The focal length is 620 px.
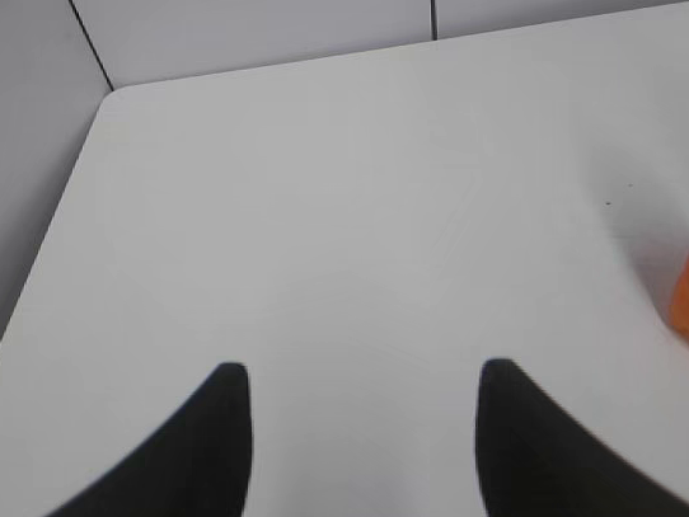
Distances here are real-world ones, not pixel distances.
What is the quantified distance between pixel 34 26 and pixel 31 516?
412mm

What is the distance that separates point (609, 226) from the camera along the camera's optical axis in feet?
1.396

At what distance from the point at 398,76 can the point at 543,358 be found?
323 mm

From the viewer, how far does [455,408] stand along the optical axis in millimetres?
354

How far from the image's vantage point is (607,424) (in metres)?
0.336

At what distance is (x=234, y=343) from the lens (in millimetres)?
405

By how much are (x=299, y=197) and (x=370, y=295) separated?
0.116 metres

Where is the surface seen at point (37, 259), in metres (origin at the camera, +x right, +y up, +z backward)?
(-0.235, -0.001, -0.485)

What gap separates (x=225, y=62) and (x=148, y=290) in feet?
0.999

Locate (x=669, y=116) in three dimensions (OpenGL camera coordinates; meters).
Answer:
(0.257, 0.113, -0.491)

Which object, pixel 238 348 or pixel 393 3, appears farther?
pixel 393 3

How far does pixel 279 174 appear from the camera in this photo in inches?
20.14

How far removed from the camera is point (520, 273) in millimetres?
409

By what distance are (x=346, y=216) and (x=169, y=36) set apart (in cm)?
30.7

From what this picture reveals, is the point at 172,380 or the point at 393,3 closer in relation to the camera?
the point at 172,380

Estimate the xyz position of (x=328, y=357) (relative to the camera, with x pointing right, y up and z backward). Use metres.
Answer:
(-0.010, -0.061, -0.388)

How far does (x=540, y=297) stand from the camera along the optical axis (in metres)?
0.395

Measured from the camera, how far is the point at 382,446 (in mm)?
345

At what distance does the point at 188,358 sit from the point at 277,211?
0.137 meters

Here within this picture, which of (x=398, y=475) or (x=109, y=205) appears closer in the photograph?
(x=398, y=475)

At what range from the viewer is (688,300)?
13.51 inches
